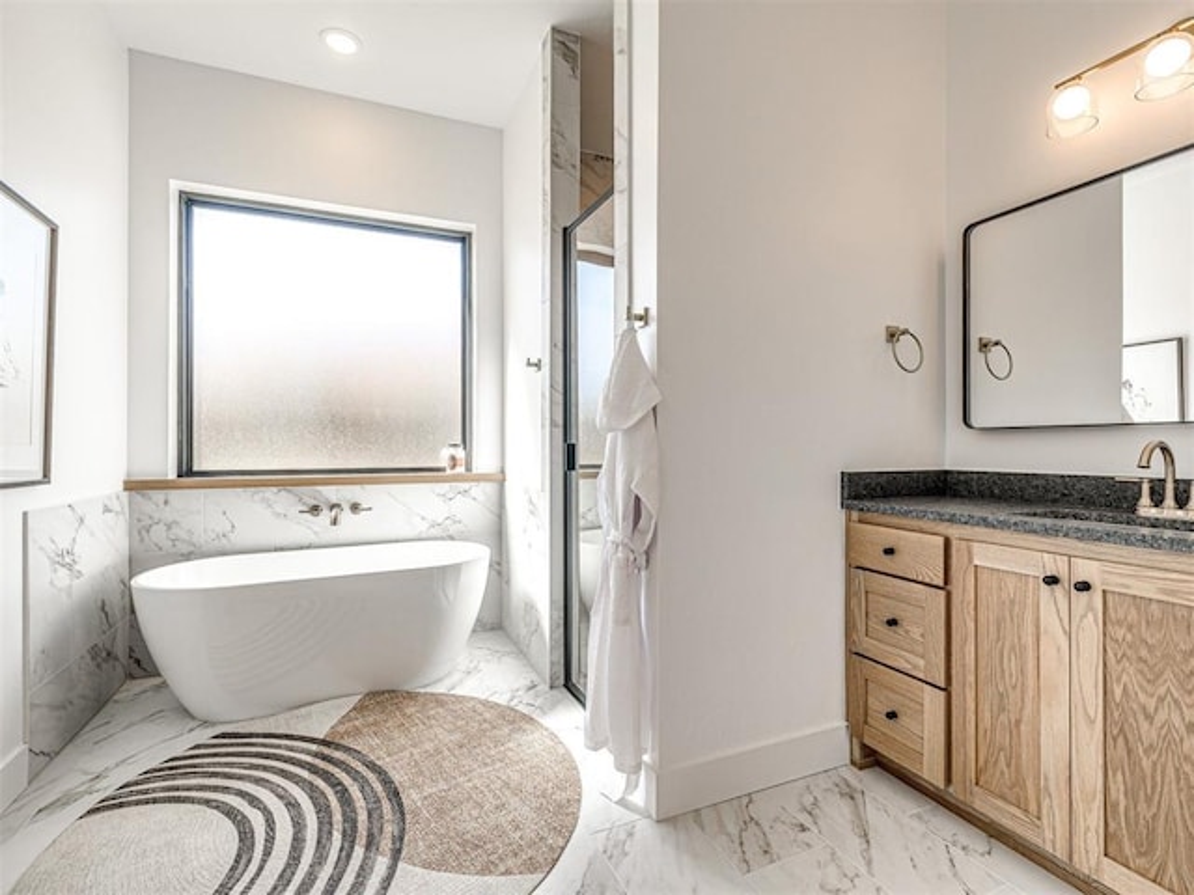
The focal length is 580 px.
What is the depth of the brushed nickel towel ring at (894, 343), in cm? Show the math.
Edges: (896, 325), (916, 373)
True size ≈ 17.7 cm
Size in pixels = sqrt((916 - 896)^2 + (373 - 325)^2) = 52 px
Depth = focal length * true size / size in pixels = 580 * 17.7 / 52 = 197.4 cm
